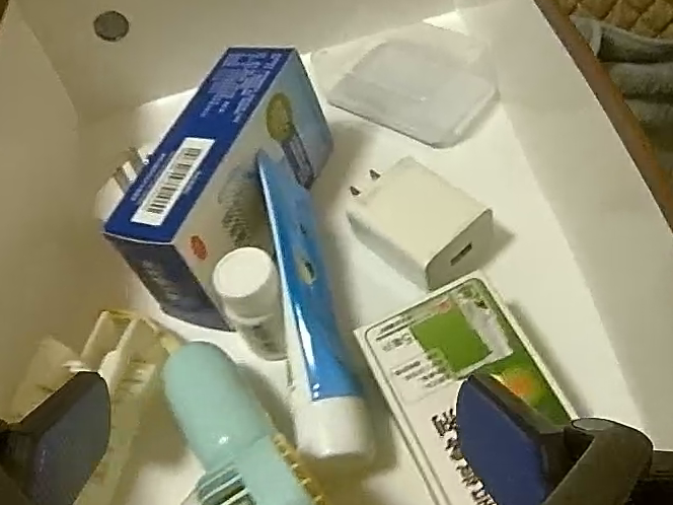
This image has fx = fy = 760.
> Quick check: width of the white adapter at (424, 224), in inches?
2.4 inches
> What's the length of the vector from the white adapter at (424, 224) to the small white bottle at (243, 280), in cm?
8.1 centimetres
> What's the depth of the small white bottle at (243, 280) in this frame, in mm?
297 millimetres
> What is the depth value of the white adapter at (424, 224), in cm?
31.8 centimetres
